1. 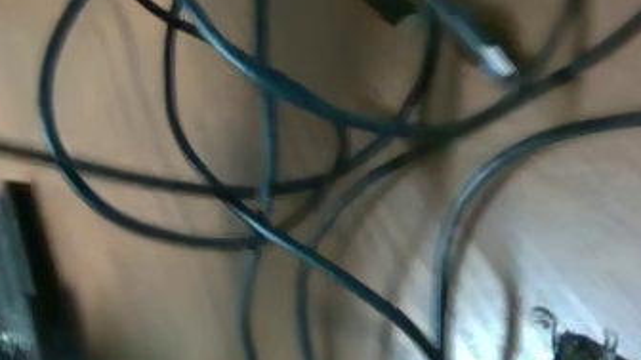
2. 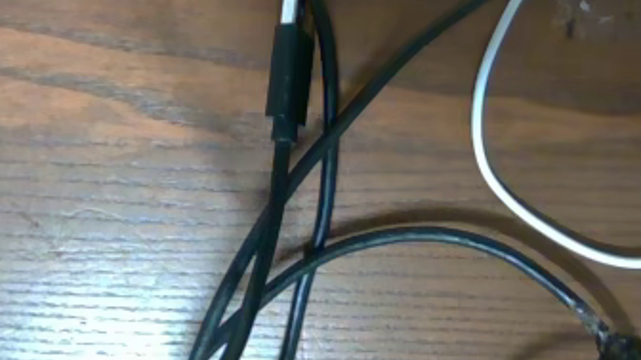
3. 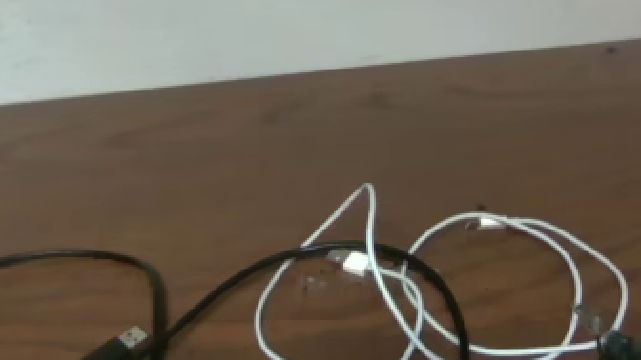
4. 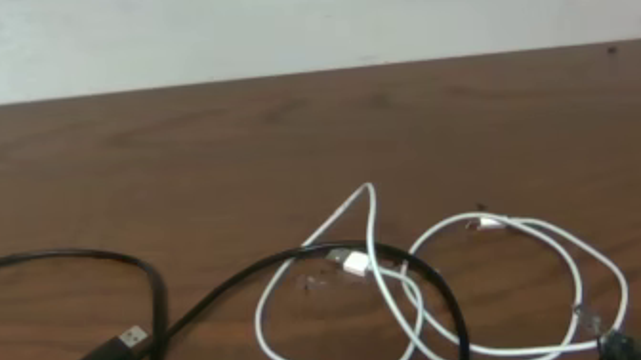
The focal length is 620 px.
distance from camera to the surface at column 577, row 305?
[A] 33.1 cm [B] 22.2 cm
A
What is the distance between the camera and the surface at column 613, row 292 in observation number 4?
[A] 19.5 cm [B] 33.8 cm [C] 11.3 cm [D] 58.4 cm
B
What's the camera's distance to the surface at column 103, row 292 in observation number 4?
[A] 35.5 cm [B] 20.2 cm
A
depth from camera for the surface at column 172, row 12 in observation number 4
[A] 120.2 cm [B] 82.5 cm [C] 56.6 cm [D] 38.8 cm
C
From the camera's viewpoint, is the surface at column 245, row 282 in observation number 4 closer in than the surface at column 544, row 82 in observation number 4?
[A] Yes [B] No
A
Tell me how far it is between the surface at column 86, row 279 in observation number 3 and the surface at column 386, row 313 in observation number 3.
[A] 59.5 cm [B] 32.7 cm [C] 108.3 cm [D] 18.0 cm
D
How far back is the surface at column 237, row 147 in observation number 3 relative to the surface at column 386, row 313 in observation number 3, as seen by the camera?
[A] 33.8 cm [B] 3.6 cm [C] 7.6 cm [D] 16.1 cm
D
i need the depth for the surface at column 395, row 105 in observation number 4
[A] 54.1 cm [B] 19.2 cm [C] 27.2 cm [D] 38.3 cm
A
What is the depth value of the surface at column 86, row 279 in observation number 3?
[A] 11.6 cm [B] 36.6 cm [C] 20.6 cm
B
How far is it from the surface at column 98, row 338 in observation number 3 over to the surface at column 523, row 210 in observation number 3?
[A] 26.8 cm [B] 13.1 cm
A
